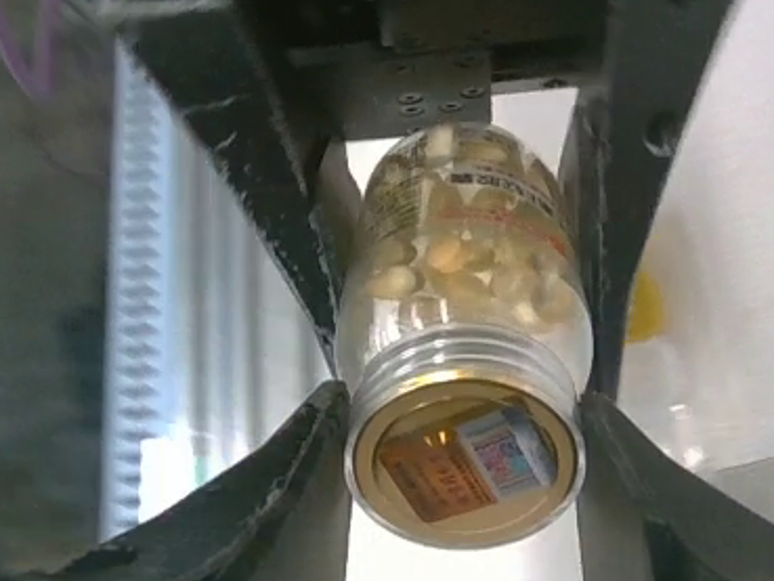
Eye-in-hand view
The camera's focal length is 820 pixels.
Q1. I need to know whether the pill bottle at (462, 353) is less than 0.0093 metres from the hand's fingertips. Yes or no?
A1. No.

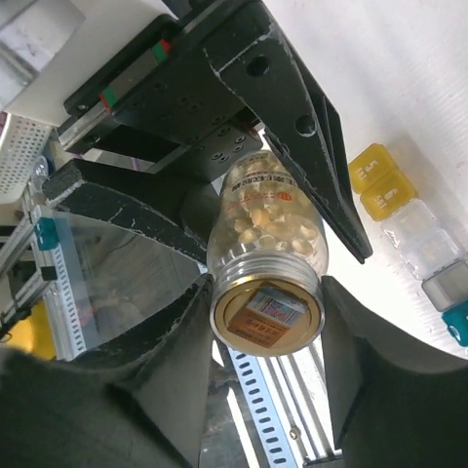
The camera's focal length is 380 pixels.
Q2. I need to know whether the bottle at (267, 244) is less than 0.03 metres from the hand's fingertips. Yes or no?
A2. Yes.

